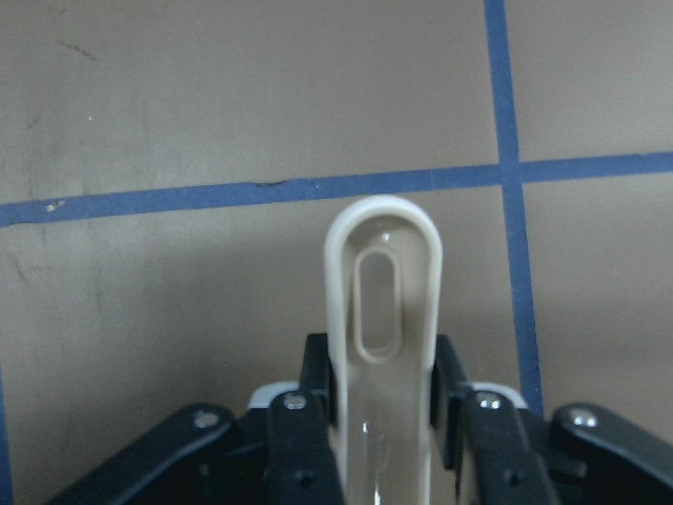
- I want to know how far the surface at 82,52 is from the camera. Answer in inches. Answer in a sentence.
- The depth of the surface at 82,52 is 8.1 in.
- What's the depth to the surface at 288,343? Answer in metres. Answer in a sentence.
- From the lens, the surface at 288,343 is about 0.208 m away.
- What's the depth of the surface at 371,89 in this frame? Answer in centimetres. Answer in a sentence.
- The z-distance from the camera to the surface at 371,89 is 21.4 cm.
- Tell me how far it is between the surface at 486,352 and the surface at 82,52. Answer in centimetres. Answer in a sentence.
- A string stretched from the surface at 486,352 to the surface at 82,52 would measure 21.7 cm.
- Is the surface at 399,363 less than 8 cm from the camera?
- nope
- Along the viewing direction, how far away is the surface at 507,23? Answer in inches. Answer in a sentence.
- Along the camera's viewing axis, the surface at 507,23 is 8.6 in out.
